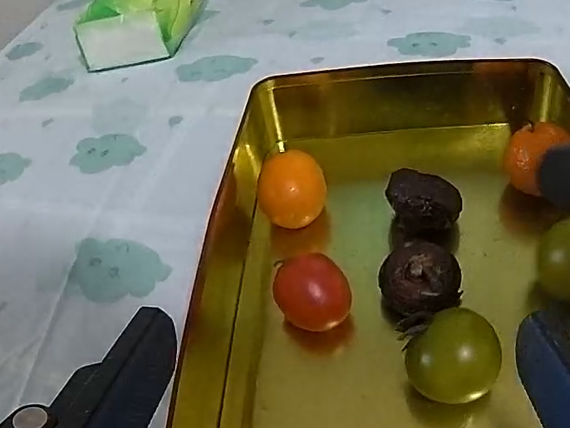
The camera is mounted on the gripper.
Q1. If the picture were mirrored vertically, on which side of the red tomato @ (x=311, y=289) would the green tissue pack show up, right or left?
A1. left

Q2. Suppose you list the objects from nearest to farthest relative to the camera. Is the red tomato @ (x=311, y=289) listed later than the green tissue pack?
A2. no

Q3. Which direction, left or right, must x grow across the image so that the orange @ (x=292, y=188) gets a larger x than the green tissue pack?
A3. right

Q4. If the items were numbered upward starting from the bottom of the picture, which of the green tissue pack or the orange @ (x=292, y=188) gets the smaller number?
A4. the orange

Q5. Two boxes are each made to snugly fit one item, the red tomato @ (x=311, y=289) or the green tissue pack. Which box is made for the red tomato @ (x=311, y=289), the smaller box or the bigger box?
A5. the smaller box

